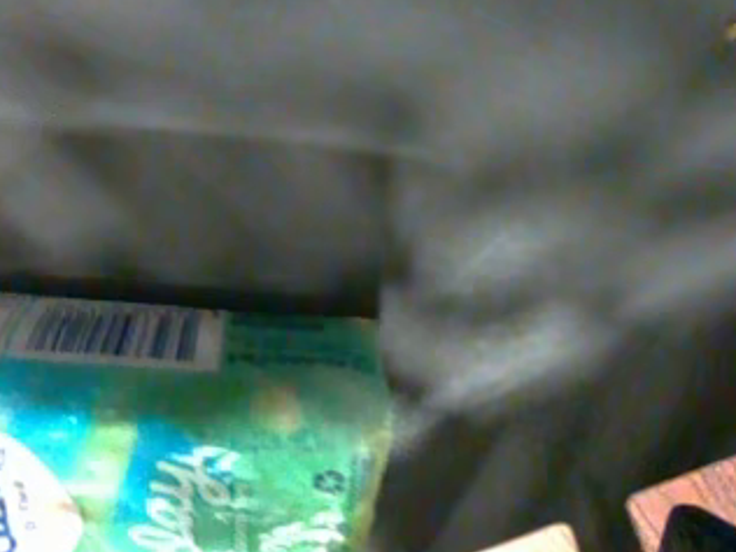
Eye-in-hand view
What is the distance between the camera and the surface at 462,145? 125 millimeters.
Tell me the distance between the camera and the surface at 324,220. 131 millimeters.
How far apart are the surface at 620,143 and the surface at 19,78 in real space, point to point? 97 millimeters.
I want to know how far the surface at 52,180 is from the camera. 125 millimeters.
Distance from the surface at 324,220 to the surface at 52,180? 47 millimeters.
